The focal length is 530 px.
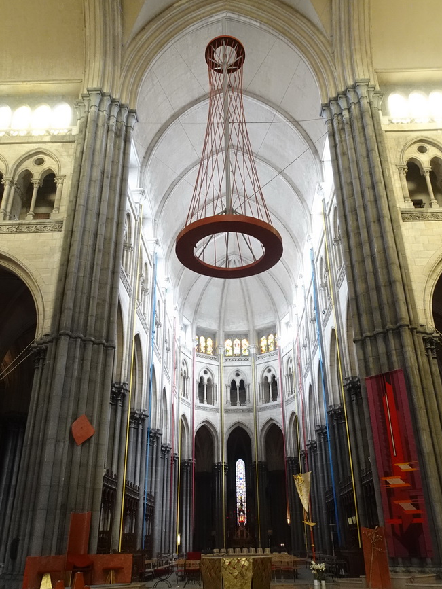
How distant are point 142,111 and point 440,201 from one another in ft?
42.9

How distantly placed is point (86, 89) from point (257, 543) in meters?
28.9

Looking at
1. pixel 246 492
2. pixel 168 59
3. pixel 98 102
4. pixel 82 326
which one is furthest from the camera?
pixel 246 492

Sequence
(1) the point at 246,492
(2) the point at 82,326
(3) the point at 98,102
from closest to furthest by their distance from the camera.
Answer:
(2) the point at 82,326 → (3) the point at 98,102 → (1) the point at 246,492

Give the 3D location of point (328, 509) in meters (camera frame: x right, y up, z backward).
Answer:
(5.54, -11.09, -26.75)

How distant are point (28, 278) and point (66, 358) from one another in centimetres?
334

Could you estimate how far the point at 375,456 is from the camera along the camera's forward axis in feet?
47.5

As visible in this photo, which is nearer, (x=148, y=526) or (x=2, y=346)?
(x=2, y=346)

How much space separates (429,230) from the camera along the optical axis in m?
17.0

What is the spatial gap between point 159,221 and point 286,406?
16.0 metres

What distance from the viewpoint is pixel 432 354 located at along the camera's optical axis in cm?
1515

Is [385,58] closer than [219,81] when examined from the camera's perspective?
Yes

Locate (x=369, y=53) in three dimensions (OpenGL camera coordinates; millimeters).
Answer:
(5630, 9152, -20281)

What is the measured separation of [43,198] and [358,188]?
37.6 feet

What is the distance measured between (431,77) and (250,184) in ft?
42.4

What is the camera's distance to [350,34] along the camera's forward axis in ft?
67.3

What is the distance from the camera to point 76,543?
510 inches

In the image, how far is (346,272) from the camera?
17.0m

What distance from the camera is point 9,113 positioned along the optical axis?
69.0 feet

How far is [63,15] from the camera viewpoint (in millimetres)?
20699

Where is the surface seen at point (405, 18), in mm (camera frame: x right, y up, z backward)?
(7085, 10558, -20484)

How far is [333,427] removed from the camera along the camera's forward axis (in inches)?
934

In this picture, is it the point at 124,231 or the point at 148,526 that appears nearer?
the point at 124,231
